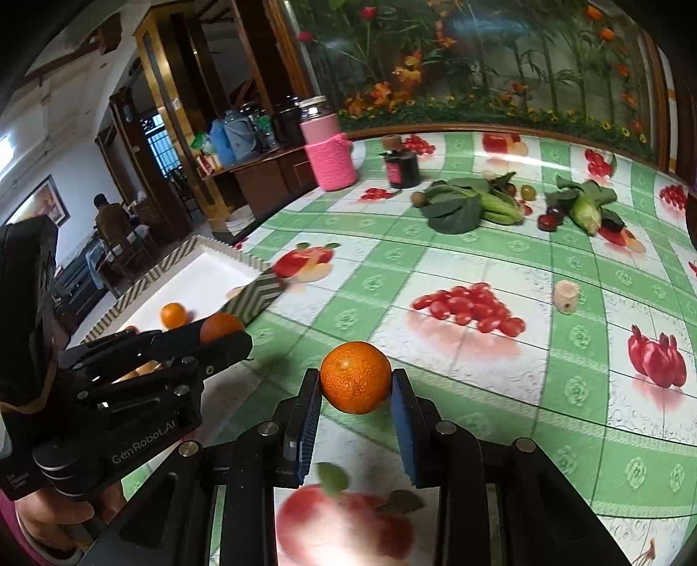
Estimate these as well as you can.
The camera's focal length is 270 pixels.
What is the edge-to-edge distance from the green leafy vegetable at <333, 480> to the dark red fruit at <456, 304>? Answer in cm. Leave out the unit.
14.5
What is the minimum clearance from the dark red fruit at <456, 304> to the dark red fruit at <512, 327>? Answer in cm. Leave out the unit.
3.0
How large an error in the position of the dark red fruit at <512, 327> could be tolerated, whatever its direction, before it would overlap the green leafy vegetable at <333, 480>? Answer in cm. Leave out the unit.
14.9
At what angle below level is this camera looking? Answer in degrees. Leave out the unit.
38
